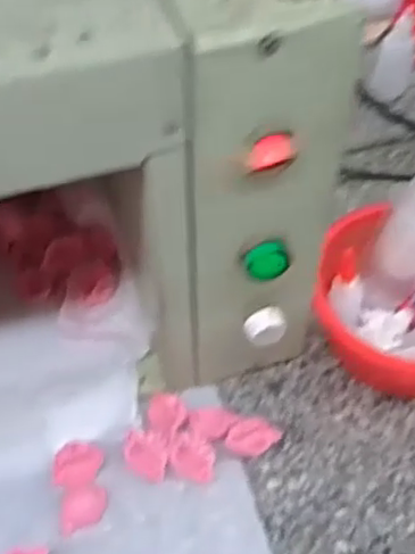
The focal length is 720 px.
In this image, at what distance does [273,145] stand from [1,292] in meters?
0.288

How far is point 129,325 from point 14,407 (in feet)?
0.341

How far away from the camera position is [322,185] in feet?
1.330

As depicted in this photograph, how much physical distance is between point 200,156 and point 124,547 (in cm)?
25.8

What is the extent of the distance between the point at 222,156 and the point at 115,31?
83 mm

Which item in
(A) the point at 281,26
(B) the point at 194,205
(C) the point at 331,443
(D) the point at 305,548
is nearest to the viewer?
(A) the point at 281,26

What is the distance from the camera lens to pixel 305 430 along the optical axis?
0.514m

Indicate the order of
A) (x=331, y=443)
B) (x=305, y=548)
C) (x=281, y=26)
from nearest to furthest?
(x=281, y=26) < (x=305, y=548) < (x=331, y=443)

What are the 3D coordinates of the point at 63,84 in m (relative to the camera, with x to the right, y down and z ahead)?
(-0.062, -0.082, 0.307)

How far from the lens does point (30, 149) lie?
314 mm

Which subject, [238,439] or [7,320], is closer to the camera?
[238,439]

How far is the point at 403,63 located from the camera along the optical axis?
2.407ft

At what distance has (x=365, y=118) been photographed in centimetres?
72.1

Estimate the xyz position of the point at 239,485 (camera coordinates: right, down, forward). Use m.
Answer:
(0.021, 0.140, 0.483)

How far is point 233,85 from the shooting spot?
1.093 ft

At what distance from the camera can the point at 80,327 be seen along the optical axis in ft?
1.697

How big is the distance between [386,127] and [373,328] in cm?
27.5

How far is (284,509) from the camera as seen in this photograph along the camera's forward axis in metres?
0.477

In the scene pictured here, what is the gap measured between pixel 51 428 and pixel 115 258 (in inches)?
5.35

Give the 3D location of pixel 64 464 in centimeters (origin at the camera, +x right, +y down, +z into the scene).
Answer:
(-9.7, 12.7, 48.1)

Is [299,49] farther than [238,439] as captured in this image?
No

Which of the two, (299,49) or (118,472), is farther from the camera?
(118,472)

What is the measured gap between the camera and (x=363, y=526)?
1.546 ft
